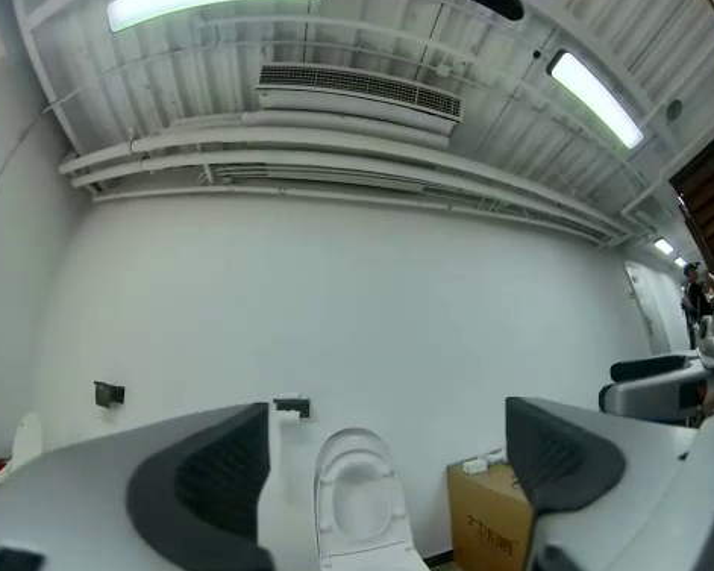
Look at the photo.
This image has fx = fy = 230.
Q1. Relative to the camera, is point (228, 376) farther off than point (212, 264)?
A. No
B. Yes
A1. A

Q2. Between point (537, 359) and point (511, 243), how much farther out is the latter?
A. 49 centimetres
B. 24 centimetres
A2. A

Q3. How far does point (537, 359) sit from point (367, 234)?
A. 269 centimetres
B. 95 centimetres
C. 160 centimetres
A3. C

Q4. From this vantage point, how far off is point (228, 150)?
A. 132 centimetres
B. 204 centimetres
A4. A

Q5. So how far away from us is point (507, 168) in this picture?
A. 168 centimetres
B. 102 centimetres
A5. A

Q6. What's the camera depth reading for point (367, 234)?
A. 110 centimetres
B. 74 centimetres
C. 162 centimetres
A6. C

